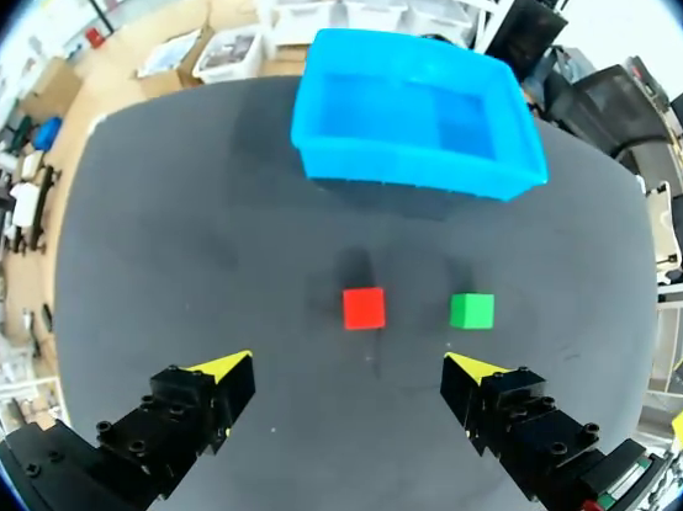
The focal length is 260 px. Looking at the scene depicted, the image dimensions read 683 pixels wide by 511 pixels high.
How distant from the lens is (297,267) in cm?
22.8

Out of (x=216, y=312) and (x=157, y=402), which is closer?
(x=157, y=402)

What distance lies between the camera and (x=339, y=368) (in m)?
0.215

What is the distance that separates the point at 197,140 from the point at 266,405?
29.0 centimetres

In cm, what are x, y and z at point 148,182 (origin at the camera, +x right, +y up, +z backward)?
(-22.5, 8.6, -23.4)

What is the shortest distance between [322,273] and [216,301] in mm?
103

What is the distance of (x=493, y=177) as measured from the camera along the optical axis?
197mm

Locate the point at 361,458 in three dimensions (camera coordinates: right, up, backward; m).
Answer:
(0.019, -0.201, -0.200)

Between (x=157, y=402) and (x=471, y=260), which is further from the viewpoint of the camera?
(x=471, y=260)

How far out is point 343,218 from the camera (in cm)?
23.7

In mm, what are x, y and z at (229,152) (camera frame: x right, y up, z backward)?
(-119, 111, -244)

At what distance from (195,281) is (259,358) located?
3.75 inches

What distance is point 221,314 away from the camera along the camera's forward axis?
0.712ft

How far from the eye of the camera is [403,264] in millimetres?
232

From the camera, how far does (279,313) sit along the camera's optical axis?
220 millimetres

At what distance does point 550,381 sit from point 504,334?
11.3 centimetres

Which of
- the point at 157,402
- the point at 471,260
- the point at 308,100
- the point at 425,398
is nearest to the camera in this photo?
the point at 157,402

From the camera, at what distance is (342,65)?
0.248 metres

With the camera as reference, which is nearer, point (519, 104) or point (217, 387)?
point (217, 387)

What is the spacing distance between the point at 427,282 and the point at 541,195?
20.4 cm

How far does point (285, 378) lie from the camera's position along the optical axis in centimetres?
21.1

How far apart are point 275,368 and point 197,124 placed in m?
0.285

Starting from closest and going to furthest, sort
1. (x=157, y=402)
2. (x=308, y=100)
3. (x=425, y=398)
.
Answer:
(x=157, y=402) < (x=308, y=100) < (x=425, y=398)
